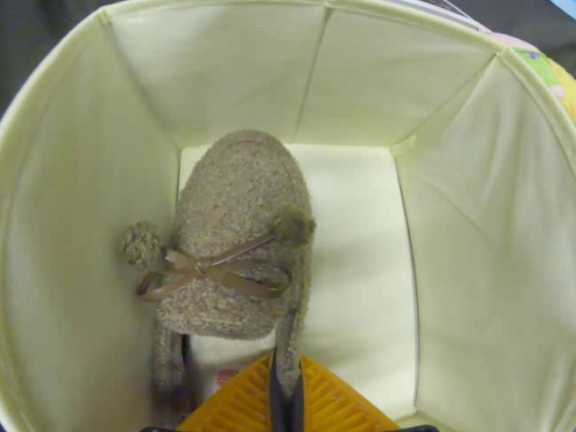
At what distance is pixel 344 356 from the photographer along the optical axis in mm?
196

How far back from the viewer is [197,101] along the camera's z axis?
167mm

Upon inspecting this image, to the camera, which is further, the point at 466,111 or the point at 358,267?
the point at 358,267

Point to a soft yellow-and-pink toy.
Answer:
(566, 93)

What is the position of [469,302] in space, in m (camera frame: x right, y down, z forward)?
(0.117, 0.060, 0.152)

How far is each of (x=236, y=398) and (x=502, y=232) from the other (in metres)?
0.163

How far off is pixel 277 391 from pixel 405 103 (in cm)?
20.3

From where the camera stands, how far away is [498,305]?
126mm

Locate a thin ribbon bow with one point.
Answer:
[214, 272]

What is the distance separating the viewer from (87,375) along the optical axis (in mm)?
74

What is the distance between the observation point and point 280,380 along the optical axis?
0.106m

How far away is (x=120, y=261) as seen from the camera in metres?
0.122

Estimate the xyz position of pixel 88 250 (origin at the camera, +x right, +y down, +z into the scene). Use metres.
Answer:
(-0.081, 0.013, 0.097)

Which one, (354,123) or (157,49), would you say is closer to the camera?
(157,49)

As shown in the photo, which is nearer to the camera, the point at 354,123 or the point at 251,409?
the point at 251,409

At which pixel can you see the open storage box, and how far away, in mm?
[72,211], 88 mm

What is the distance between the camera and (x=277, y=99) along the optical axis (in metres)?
0.174

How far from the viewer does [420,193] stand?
20.7 centimetres

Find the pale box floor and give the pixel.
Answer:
[354, 255]

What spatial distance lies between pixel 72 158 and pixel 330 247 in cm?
18.4

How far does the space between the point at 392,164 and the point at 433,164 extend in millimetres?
54
